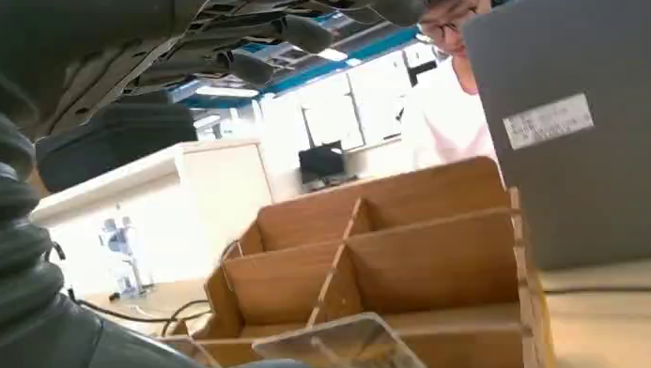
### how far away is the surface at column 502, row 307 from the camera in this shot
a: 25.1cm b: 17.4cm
a: 25.1cm

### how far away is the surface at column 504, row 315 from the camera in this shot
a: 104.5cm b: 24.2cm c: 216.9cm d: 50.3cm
b: 24.2cm

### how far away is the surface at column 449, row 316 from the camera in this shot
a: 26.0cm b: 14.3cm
a: 26.0cm

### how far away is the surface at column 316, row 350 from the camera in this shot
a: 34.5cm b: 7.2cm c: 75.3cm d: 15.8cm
d: 15.8cm

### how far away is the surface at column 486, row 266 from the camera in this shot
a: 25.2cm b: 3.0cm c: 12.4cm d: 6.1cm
a: 25.2cm

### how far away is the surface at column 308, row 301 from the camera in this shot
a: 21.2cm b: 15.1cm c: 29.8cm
c: 29.8cm

